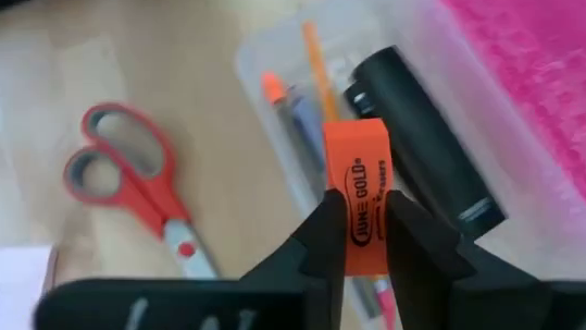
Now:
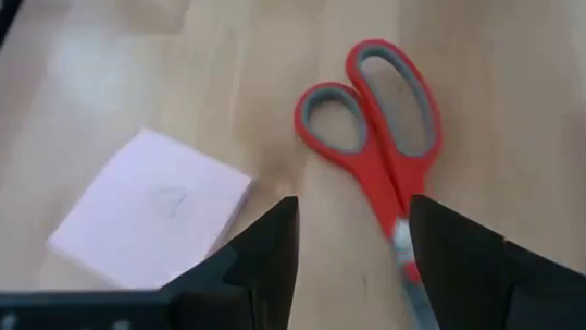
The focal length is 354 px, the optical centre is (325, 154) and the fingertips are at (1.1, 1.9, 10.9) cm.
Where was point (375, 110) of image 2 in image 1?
[119, 154]
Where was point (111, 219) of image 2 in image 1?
out of view
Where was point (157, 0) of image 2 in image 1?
out of view
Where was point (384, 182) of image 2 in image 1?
[144, 202]
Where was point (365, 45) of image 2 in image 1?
[92, 111]
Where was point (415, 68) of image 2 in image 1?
[137, 113]
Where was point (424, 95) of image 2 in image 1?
[148, 129]
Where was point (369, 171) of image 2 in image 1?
[132, 199]
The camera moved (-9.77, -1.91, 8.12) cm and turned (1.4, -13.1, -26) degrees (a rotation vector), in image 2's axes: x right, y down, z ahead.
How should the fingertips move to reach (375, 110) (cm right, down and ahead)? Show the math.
Match in image 1: (119, 154)
Lens distortion: small
With the camera's turn undone = (119, 154) rotated by (-1.4, 13.1, 26) degrees = (230, 97)
Parallax in x = 230 - 375 = -145 px
Pixels from centre = 230 - 325 = -95 px
Depth = (focal length * move right - pixels from centre * move ahead) / parallax = (354 * (-9.77) - (-95) * 8.12) / (-145) = (-3458.58 - (-771.4)) / (-145) = -2687.18 / (-145) = 18.5 cm
Right of the camera = (x - centre x) * depth / focal length = (375 - 325) * 18.5 / 354 = 2.6 cm
Down from the camera = (y - centre y) * depth / focal length = (110 - 154) * 18.5 / 354 = -2.3 cm
Offset = (right, down, depth) - fingertips = (2.6, -2.3, 18.5) - (1.1, 1.9, 10.9) = (1.5, -4.2, 7.6) cm
Between the fingers? no
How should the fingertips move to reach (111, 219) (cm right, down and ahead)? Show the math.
Match in image 1: out of view, so can't triangulate
Depth ≈ 18.2 cm
Right of the camera = (x - centre x) * depth / focal length = (111 - 325) * 18.2 / 354 = -11.0 cm
Down from the camera = (y - centre y) * depth / focal length = (219 - 154) * 18.2 / 354 = 3.3 cm
Offset = (right, down, depth) - fingertips = (-11.0, 3.3, 18.2) - (1.1, 1.9, 10.9) = (-12.1, 1.4, 7.3) cm
Between the fingers? no
